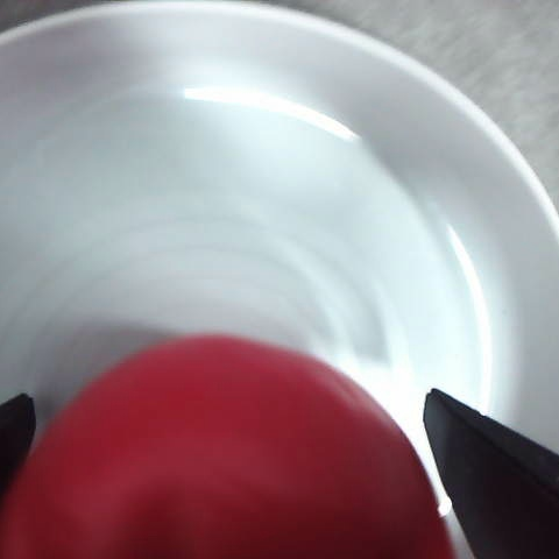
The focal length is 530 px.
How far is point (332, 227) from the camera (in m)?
0.13
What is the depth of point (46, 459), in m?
0.10
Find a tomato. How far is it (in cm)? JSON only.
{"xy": [223, 467], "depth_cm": 9.2}
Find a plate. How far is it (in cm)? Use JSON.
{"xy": [200, 174], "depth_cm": 11.9}
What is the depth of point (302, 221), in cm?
12.5
